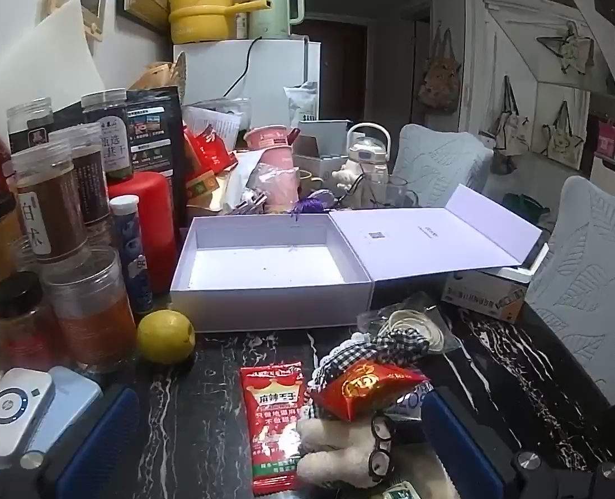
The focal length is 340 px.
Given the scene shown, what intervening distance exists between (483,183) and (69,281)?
80.3 cm

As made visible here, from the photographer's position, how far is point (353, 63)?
3.61m

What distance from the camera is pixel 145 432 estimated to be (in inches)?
9.37

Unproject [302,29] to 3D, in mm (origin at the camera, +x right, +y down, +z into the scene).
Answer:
(-1, -2563, 3396)

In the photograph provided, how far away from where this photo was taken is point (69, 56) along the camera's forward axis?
430 millimetres

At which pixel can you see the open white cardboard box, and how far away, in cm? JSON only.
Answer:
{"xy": [272, 267], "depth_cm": 50.4}

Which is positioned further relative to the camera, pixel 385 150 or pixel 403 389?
pixel 385 150

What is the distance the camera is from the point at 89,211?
11.76 inches

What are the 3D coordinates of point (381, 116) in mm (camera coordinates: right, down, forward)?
(842, -1504, 3619)

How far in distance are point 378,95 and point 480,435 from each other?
403.7cm

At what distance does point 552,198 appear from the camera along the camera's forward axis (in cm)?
193.5

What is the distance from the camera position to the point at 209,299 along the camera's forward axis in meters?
0.35

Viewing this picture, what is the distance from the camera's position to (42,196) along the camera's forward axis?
0.734 feet

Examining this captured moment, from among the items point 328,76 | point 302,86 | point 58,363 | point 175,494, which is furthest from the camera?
point 328,76

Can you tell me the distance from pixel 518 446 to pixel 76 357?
44.5 cm

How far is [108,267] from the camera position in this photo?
10.82 inches

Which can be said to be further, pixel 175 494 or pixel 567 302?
pixel 567 302

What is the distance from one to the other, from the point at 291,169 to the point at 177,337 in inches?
16.00
